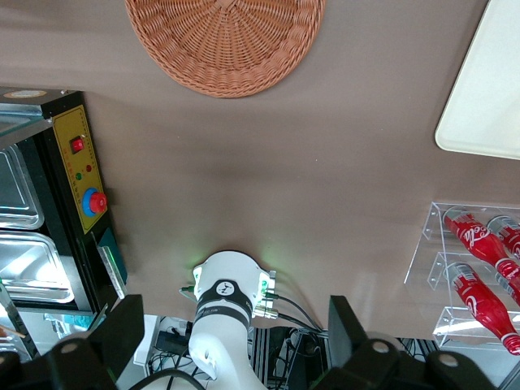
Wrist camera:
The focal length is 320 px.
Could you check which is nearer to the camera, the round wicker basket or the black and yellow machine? round wicker basket
